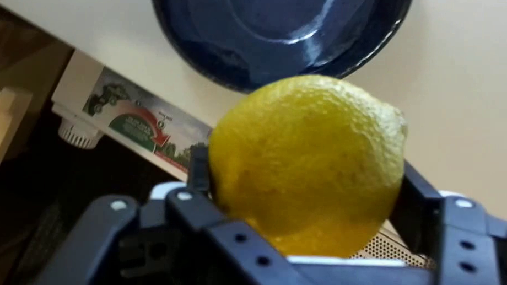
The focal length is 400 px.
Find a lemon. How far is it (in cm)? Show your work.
Position in the image: (306, 161)
Edge pixels: (223, 116), (391, 210)
Apparent size = √((391 - 223)² + (210 - 116)²) = 193 px
Real size ≈ 6.4 cm
Depth = focal length · real size / apparent size = 400 · 6.4 / 193 = 13.3 cm
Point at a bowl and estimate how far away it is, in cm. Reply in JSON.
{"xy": [204, 42], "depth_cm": 32.9}
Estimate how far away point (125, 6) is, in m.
0.363
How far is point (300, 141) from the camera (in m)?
0.127
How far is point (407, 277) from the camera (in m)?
0.092
